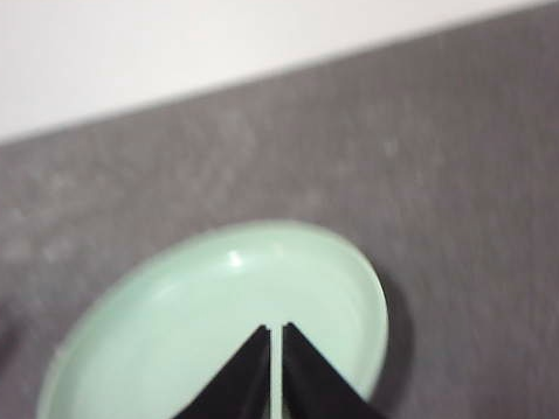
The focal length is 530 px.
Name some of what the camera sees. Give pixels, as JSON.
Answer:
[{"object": "green plate", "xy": [212, 364]}]

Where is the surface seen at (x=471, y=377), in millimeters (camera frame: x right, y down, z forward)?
(92, 81, 254)

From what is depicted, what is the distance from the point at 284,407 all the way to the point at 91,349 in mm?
255

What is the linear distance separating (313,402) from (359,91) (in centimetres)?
53.8

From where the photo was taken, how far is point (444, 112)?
0.486 metres

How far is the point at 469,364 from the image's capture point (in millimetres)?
260

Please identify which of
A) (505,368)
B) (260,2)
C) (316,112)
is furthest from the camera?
(260,2)

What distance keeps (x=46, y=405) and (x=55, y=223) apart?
296mm

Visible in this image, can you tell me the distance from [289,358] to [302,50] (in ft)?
2.090

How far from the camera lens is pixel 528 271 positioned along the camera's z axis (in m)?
0.299

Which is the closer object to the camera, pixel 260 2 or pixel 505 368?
pixel 505 368

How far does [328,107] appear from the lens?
0.582 meters

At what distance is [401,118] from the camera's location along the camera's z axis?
0.505m

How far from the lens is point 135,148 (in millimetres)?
666

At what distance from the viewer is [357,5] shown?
651mm

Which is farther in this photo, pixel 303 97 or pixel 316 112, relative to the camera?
pixel 303 97

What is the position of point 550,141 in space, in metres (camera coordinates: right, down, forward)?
(0.201, -0.050, 0.396)

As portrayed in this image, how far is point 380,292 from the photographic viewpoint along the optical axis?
285 millimetres
